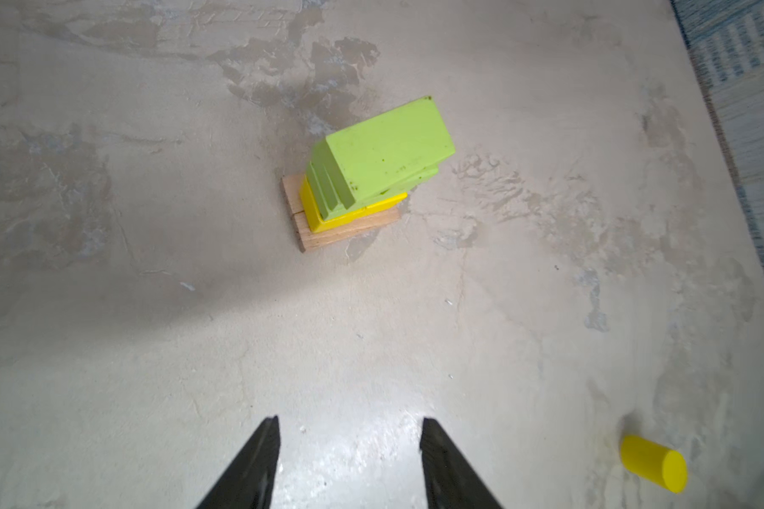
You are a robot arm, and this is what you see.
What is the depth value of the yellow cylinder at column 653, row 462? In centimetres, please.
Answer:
23.9 cm
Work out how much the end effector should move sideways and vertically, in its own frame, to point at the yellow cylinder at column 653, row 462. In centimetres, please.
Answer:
25.6 cm to the right, 17.1 cm down
